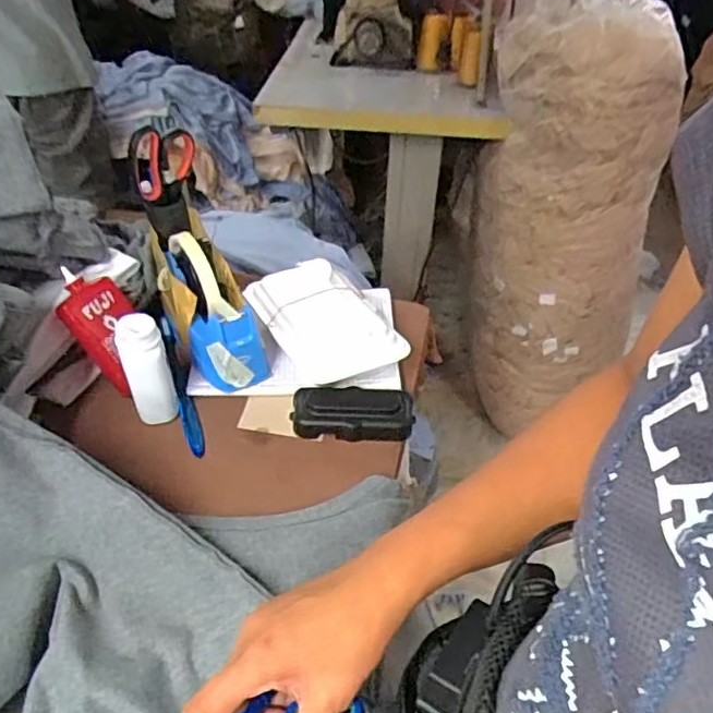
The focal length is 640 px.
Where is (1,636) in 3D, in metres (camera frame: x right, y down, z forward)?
(-0.224, 0.177, 0.388)

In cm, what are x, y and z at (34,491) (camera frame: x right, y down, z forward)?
(-22.6, 9.5, 44.0)

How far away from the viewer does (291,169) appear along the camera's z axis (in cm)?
179.5

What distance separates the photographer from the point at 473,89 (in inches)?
54.11

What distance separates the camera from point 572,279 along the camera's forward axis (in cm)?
135.4

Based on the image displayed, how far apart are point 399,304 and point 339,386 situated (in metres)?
0.151

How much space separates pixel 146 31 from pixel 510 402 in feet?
4.552

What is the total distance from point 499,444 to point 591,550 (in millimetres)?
1462

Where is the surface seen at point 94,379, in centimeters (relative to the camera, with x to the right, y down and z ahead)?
(-24.6, 2.3, 59.9)

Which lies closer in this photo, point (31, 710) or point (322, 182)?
point (31, 710)

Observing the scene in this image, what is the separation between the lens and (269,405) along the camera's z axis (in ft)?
1.969

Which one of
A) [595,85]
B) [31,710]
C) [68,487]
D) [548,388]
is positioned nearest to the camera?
[31,710]

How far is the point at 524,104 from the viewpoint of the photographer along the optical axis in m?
1.240

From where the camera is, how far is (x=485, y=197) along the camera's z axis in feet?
4.934

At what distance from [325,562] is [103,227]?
1.405 ft

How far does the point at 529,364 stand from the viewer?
1.516m

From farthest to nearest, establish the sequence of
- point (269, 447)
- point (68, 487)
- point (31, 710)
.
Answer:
point (269, 447), point (68, 487), point (31, 710)

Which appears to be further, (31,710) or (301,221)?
(301,221)

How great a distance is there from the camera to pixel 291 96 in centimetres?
142.4

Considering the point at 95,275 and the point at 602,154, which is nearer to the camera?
the point at 95,275

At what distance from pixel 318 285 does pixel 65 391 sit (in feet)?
0.850

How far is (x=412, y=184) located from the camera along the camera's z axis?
1.530 meters

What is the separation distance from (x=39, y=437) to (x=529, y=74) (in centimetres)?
109.7
